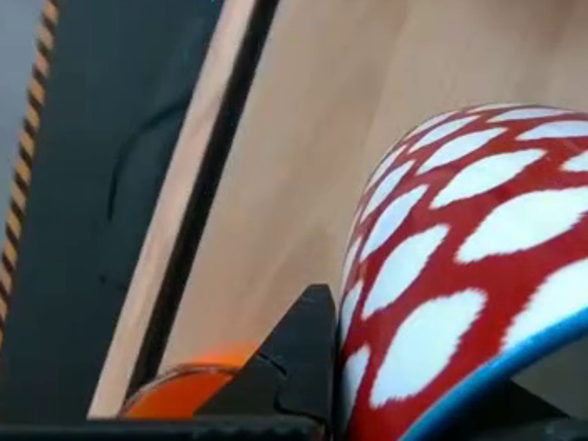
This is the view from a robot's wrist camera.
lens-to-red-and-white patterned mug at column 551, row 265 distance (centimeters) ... 6
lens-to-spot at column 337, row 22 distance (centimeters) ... 30
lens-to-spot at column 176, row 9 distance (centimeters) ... 113
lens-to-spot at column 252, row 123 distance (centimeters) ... 30
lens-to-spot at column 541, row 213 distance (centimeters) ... 7
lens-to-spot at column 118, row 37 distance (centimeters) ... 116
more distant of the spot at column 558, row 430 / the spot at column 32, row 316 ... spot at column 32, row 316
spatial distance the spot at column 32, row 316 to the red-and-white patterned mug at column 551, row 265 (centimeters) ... 127
